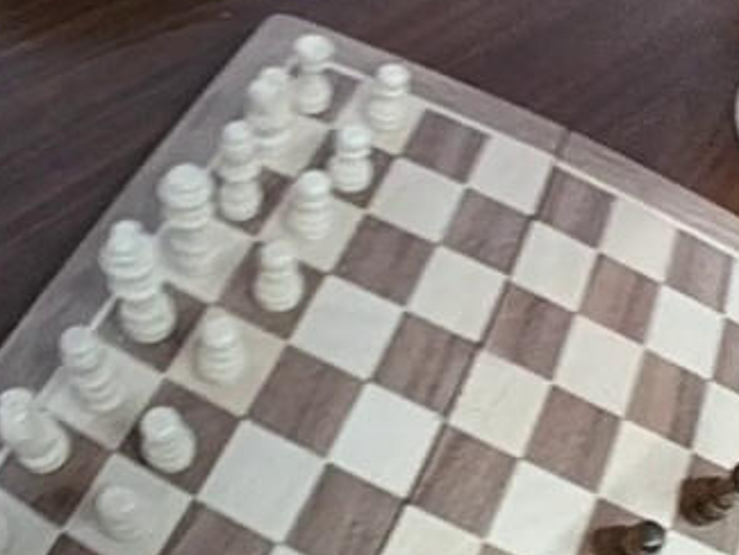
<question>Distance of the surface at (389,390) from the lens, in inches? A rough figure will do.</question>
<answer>I'd say 10 in.</answer>
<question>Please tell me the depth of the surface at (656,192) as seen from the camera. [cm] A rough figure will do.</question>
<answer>Close to 31 cm.</answer>
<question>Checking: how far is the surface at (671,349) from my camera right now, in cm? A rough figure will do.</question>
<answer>It's roughly 28 cm from the lens.</answer>
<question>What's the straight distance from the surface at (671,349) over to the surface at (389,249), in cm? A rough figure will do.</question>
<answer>I'd say 11 cm.</answer>
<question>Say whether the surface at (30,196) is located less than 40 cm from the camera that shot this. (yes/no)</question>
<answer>yes</answer>
